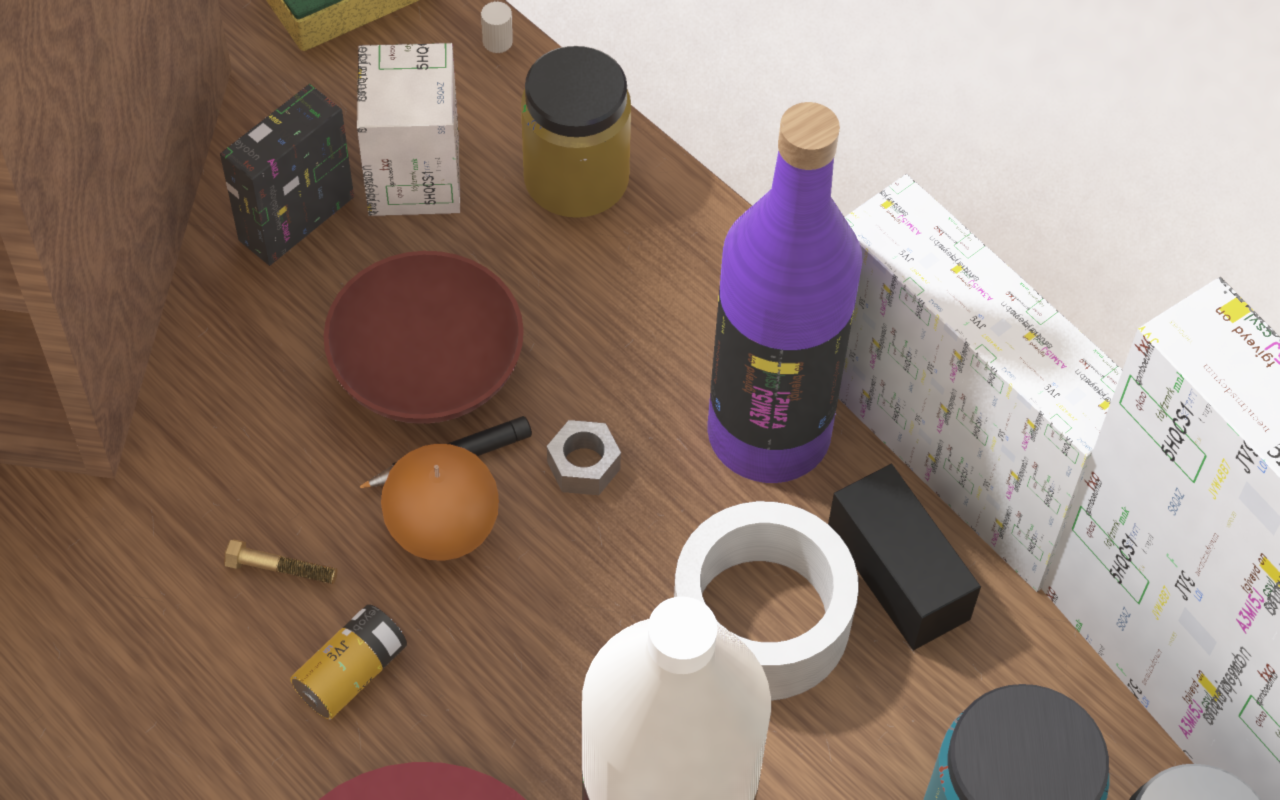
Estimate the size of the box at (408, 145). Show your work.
True span ~ 11.0 cm
Edge pixels: (405, 44), (410, 213)
Span in the image = sqrt((410 - 405)**2 + (213 - 44)**2) = 169 px
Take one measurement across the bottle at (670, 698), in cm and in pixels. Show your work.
True span ~ 8.7 cm
Edge pixels: (582, 698), (770, 698)
Span in the image = 770 - 582 = 188 px
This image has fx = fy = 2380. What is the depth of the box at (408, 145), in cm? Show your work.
Distance = focal length * true span / span in the image = 2380 * 11.0 / 169 = 154.9 cm
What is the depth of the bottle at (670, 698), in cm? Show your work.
Distance = focal length * true span / span in the image = 2380 * 8.7 / 188 = 110.1 cm
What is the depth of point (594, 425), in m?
1.427
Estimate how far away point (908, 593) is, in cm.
134.6
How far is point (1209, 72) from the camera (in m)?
2.443
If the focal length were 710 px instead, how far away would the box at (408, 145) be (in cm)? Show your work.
Distance = focal length * true span / span in the image = 710 * 11.0 / 169 = 46.2 cm
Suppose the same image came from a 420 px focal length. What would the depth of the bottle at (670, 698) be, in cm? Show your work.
Distance = focal length * true span / span in the image = 420 * 8.7 / 188 = 19.4 cm
